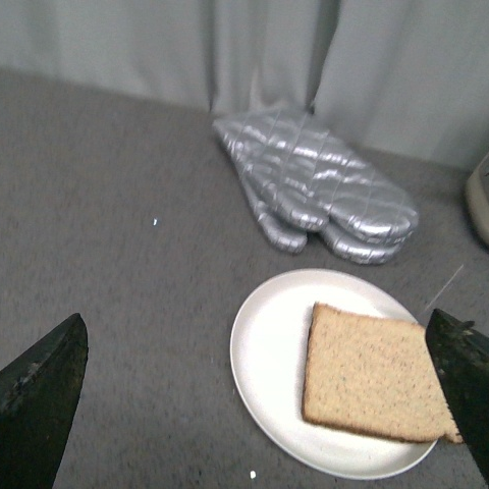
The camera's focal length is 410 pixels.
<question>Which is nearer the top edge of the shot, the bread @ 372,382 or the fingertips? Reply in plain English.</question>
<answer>The fingertips are closer to the top edge than the bread @ 372,382.</answer>
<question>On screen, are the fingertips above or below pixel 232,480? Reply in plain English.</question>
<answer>The fingertips appear above pixel 232,480 in the image.</answer>
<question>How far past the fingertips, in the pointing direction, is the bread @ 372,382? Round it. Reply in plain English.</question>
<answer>Counting only the direction the gripper points, the bread @ 372,382 is ahead of the jaw tips by 16 cm.</answer>
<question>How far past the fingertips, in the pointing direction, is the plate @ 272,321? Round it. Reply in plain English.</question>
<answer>Counting only the direction the gripper points, the plate @ 272,321 is ahead of the jaw tips by 22 cm.</answer>
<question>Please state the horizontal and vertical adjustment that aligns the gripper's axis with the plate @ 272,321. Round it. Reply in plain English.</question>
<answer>Aligning the claw with the plate @ 272,321 in the tool frame takes 4 cm to the right and 18 cm down.</answer>
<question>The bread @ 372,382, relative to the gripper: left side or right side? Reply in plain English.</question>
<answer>Relative to my fingers, the bread @ 372,382 is on my right.</answer>
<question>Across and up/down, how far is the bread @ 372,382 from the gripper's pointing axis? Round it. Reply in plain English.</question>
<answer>To line the gripper up with the bread @ 372,382 in its own frame, it should move 12 cm to the right and 20 cm down.</answer>
